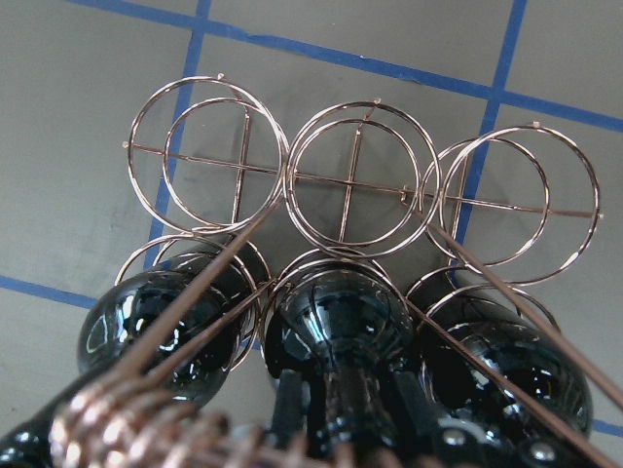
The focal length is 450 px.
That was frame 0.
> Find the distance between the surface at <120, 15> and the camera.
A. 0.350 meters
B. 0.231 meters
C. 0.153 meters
A. 0.350 meters
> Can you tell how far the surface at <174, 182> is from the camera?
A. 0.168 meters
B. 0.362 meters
B. 0.362 meters
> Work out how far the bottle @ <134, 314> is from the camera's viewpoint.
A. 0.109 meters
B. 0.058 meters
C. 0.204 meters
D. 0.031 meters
C. 0.204 meters
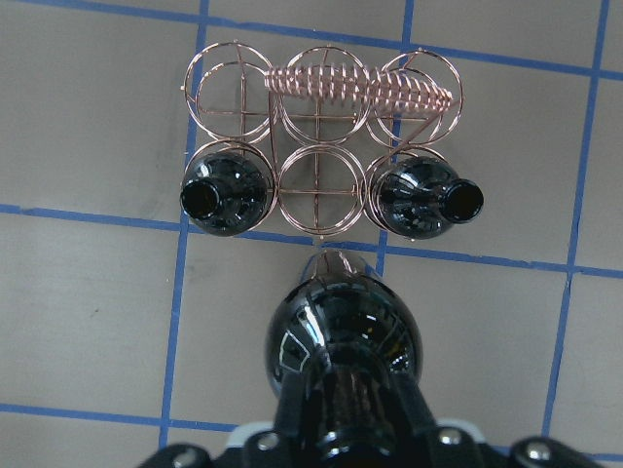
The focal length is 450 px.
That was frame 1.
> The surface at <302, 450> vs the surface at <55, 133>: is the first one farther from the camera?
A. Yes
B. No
B. No
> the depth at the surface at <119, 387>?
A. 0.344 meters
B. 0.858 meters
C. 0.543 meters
C. 0.543 meters
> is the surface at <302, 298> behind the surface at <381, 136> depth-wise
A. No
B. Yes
A. No
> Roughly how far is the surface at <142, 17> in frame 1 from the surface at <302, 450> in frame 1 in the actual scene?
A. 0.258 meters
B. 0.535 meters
B. 0.535 meters
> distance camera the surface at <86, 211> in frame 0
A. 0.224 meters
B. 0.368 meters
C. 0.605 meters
B. 0.368 meters
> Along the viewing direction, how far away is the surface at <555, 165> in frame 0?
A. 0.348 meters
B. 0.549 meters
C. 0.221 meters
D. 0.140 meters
A. 0.348 meters
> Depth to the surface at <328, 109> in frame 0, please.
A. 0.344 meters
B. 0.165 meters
A. 0.344 meters
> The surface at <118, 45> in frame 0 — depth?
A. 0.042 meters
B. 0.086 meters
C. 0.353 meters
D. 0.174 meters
C. 0.353 meters
